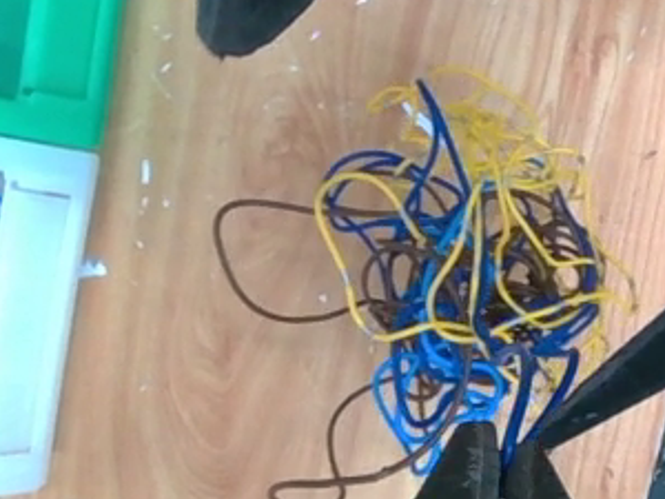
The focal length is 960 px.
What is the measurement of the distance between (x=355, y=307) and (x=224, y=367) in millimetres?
55

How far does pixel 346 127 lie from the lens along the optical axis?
1.185ft

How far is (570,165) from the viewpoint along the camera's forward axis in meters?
0.35

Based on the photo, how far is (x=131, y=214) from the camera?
373 millimetres

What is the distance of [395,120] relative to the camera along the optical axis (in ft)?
1.18

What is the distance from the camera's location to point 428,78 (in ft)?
1.17

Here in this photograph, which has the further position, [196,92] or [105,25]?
[196,92]

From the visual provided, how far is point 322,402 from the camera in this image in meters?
0.37

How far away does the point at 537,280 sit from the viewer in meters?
0.30

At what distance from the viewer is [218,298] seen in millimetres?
372

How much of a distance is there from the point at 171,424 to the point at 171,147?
10.4 cm

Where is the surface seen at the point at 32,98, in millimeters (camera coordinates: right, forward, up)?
(-91, 323, 46)

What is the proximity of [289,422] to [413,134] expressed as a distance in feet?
0.39

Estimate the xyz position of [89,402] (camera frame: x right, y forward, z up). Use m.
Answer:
(-0.090, 0.381, -0.059)

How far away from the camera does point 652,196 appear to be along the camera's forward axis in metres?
0.35

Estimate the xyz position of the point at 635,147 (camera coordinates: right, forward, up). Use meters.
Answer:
(0.113, 0.349, 0.039)

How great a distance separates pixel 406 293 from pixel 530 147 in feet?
0.25

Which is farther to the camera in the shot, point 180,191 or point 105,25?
point 180,191

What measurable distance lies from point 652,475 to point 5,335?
0.24 meters

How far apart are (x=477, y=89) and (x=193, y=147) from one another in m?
0.11
